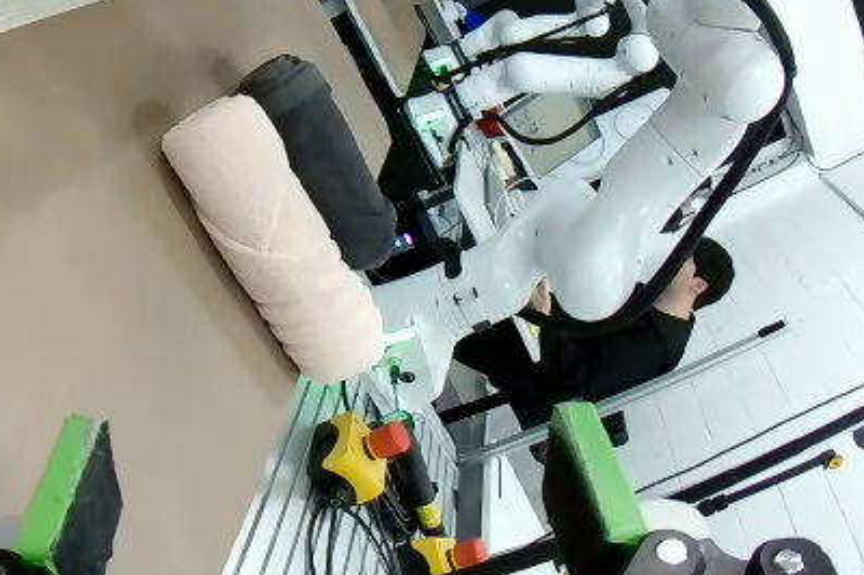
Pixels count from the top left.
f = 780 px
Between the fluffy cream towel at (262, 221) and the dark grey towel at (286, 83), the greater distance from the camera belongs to the dark grey towel.
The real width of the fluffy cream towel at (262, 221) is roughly 0.07 metres.
